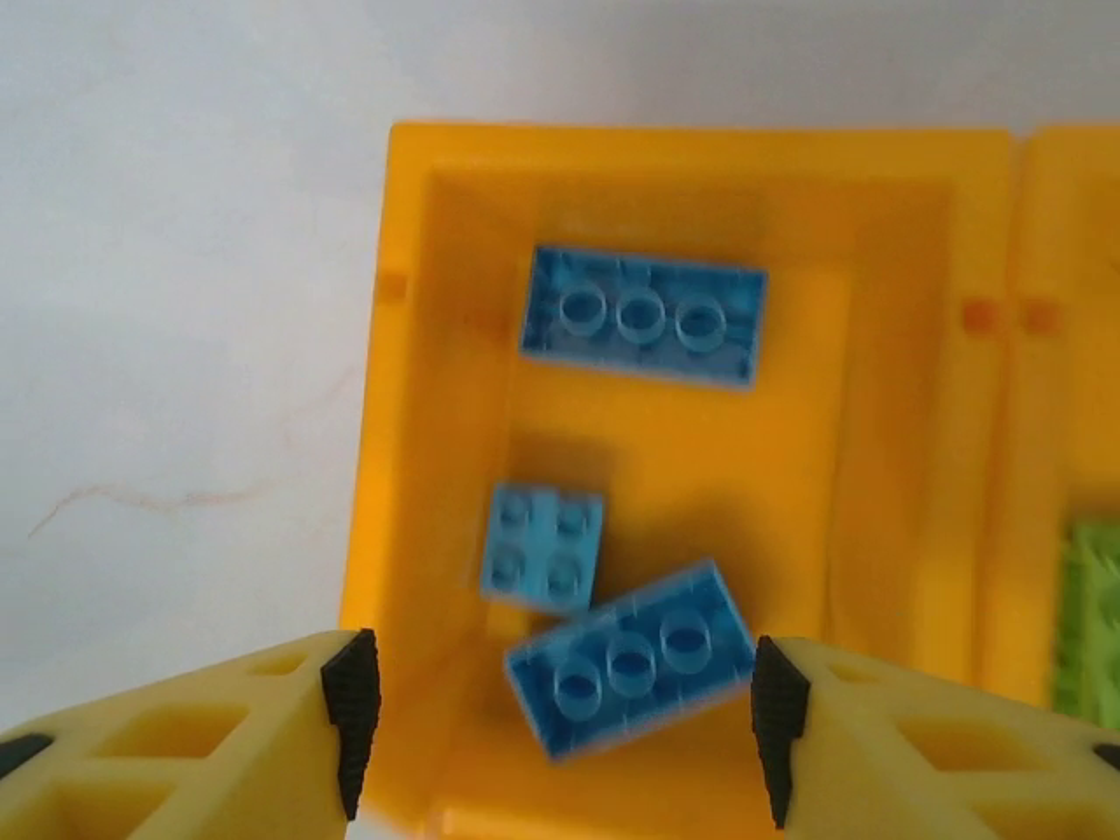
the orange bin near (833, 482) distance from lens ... 19.2 cm.
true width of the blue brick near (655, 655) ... 3.4 cm.
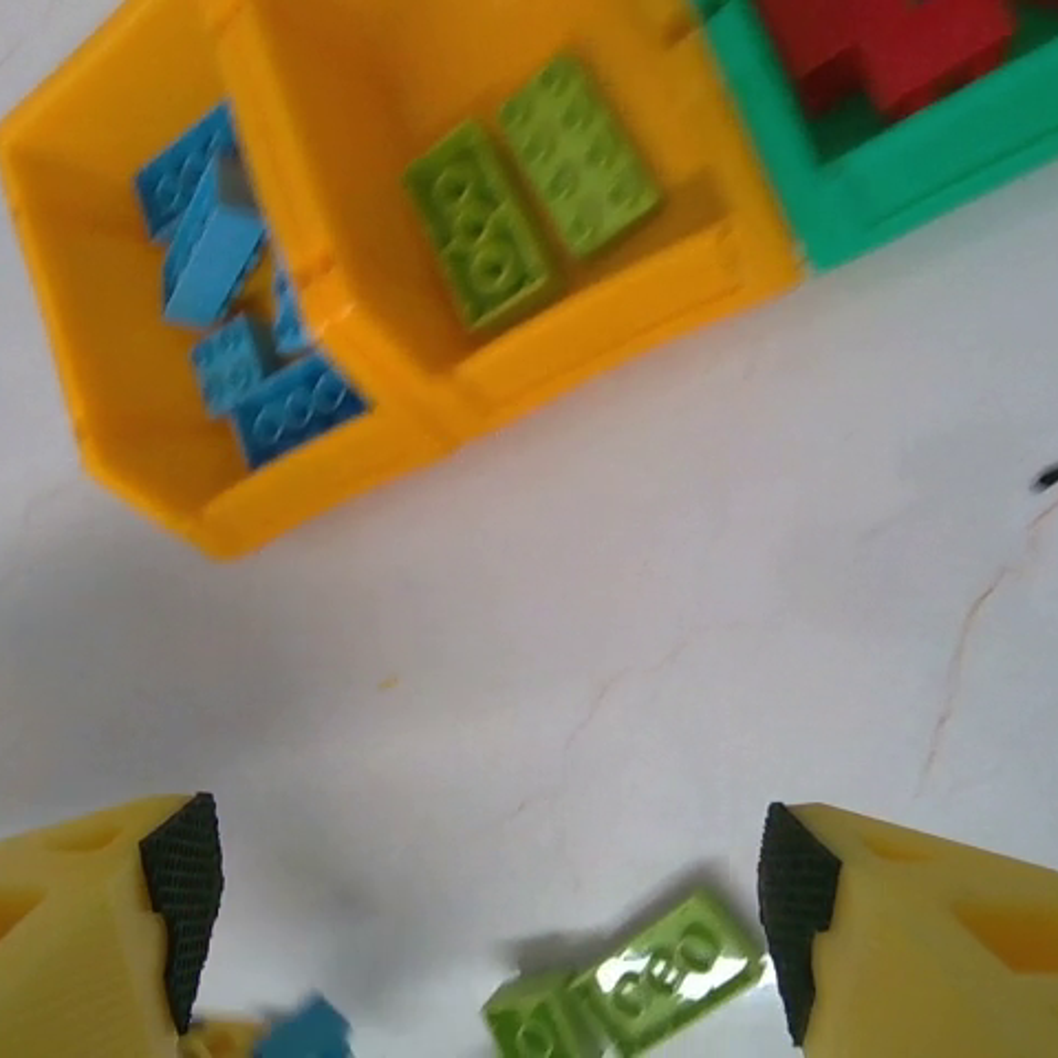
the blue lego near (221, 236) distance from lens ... 32.5 cm.
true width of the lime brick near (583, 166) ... 3.4 cm.
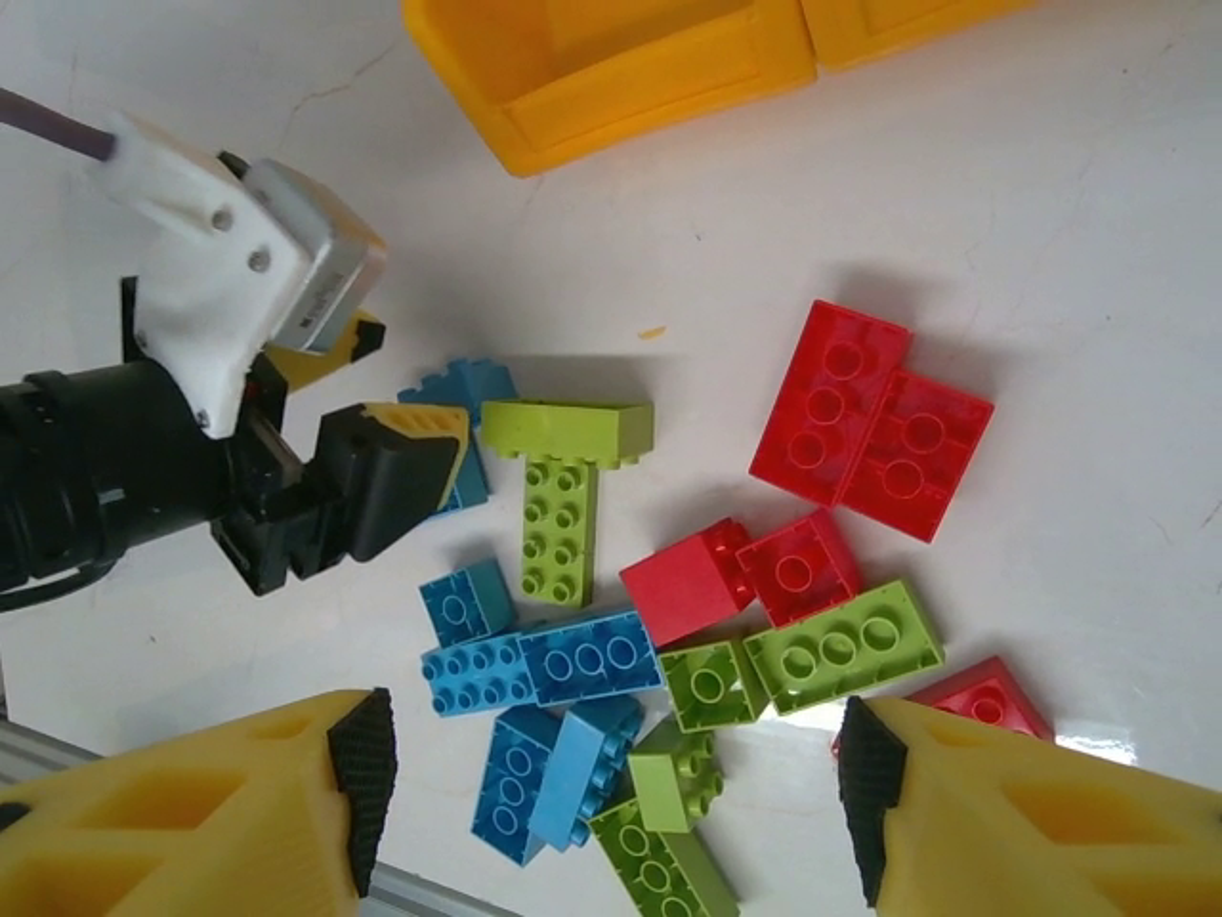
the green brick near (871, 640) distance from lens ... 26.3 cm.
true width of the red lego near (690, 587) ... 4.2 cm.
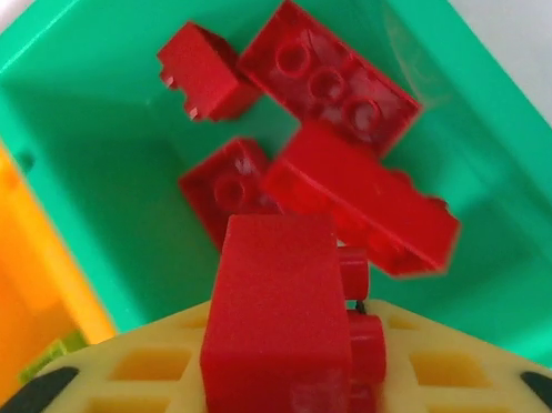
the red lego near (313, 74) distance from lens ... 15.5 cm.
